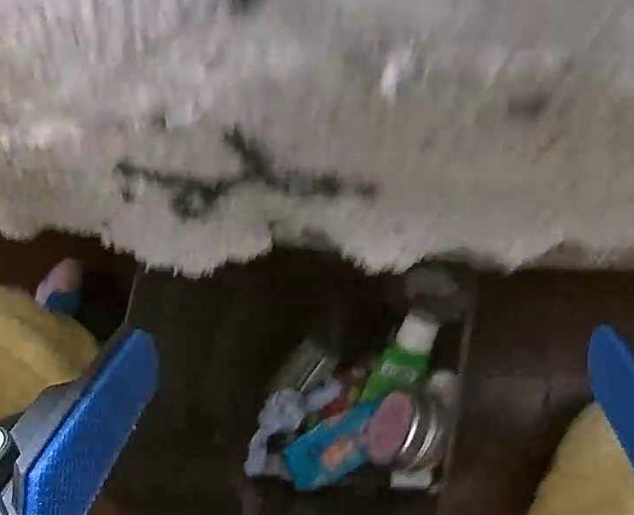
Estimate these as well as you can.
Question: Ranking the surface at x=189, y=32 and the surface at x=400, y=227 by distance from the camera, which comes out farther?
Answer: The surface at x=400, y=227.

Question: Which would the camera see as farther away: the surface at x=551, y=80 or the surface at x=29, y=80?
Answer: The surface at x=29, y=80.

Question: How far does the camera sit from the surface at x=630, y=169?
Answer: ~4.7 inches.

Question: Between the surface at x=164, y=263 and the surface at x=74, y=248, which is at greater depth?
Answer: The surface at x=74, y=248.

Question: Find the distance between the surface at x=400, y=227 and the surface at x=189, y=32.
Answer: ~3.9 inches.

